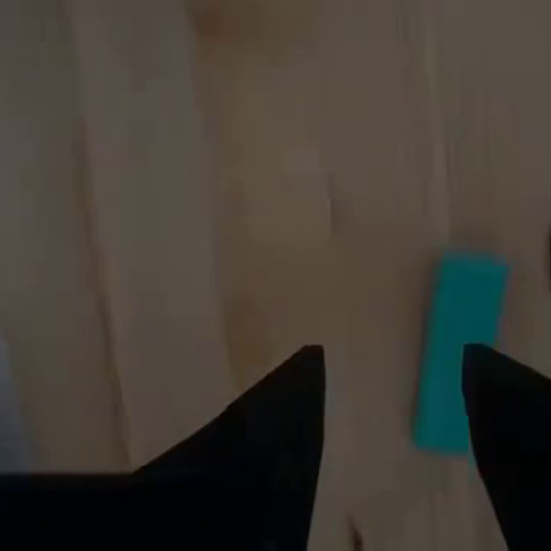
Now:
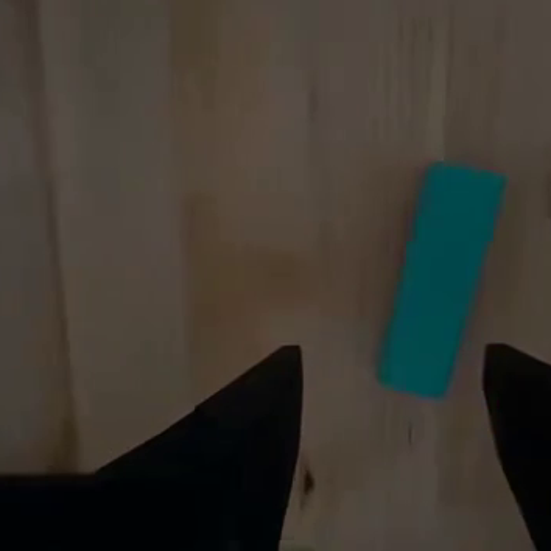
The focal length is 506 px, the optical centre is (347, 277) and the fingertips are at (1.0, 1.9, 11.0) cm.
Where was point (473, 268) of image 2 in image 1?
[487, 341]
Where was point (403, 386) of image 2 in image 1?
[435, 446]
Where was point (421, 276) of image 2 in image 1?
[442, 351]
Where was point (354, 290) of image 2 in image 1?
[383, 365]
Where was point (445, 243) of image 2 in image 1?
[461, 322]
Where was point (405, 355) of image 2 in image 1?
[435, 419]
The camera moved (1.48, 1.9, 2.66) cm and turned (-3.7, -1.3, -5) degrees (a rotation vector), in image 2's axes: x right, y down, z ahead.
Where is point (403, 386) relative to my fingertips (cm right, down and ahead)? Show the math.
Match in image 1: (435, 446)
Lens distortion: small
With the camera's turn undone = (435, 446) rotated by (3.7, 1.3, 5) degrees = (432, 418)
Disparity in y = 418 - 386 = 32 px
Pixels from centre = 418 - 277 = 141 px
Depth = (focal length * move down - pixels from centre * move ahead) / disparity = (506 * 1.9 - 141 * 2.66) / 32 = (961.4 - 375.06) / 32 = 586.34 / 32 = 18.3 cm
Right of the camera = (x - centre x) * depth / focal length = (403 - 347) * 18.3 / 506 = 2.0 cm
Down from the camera = (y - centre y) * depth / focal length = (386 - 277) * 18.3 / 506 = 3.9 cm
Offset = (right, down, depth) - fingertips = (2.0, 3.9, 18.3) - (1.0, 1.9, 11.0) = (1.0, 2.0, 7.3) cm
Between the fingers? no
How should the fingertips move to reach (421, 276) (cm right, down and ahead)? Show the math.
Match in image 1: (442, 351)
Lens distortion: small
With the camera's turn undone = (442, 351) rotated by (3.7, 1.3, 5) degrees = (448, 327)
Disparity in y = 327 - 276 = 51 px
Pixels from centre = 327 - 277 = 50 px
Depth = (focal length * move down - pixels from centre * move ahead) / disparity = (506 * 1.9 - 50 * 2.66) / 51 = (961.4 - 133) / 51 = 828.4 / 51 = 16.2 cm
Right of the camera = (x - centre x) * depth / focal length = (421 - 347) * 16.2 / 506 = 2.4 cm
Down from the camera = (y - centre y) * depth / focal length = (276 - 277) * 16.2 / 506 = 0.0 cm
Offset = (right, down, depth) - fingertips = (2.4, 0.0, 16.2) - (1.0, 1.9, 11.0) = (1.4, -1.9, 5.2) cm
Between the fingers? no
